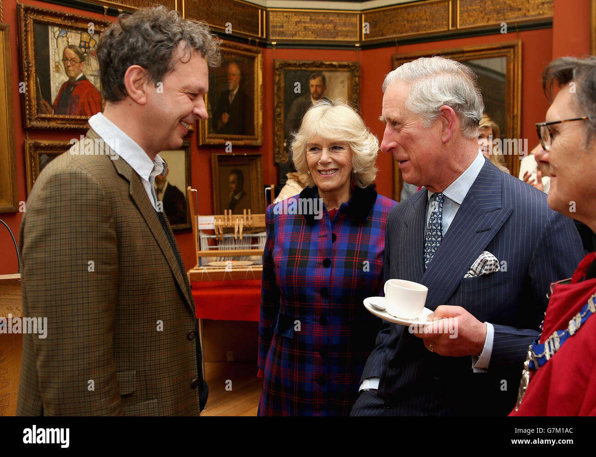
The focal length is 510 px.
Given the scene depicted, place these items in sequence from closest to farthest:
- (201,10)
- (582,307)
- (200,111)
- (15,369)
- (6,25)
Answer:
(582,307)
(200,111)
(15,369)
(6,25)
(201,10)

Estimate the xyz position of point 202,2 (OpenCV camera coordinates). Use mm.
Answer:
(-1347, -3182, 7242)

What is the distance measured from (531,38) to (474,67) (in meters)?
0.84

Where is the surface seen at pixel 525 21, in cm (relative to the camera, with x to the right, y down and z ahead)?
(324, -295, 732)

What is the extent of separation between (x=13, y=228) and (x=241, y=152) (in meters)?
3.67

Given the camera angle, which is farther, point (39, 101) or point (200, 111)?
point (39, 101)

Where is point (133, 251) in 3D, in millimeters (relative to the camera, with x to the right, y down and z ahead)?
(-504, 71, 1575)

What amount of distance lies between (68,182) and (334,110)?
69.9 inches

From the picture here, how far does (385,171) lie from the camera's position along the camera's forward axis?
8.80 metres

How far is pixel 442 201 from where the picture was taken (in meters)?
2.14

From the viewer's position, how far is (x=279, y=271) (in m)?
2.71

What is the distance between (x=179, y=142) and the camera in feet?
6.13

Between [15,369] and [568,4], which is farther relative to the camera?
[568,4]

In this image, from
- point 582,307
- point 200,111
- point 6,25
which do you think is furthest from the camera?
point 6,25

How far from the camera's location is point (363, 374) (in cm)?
218

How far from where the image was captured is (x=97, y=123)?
168 centimetres

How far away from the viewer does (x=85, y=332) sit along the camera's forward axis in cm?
146

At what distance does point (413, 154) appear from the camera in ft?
6.91

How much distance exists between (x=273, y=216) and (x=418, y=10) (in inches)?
258

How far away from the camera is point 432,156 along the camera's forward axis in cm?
208

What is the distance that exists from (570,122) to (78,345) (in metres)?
1.46

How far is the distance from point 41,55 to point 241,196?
3469 mm
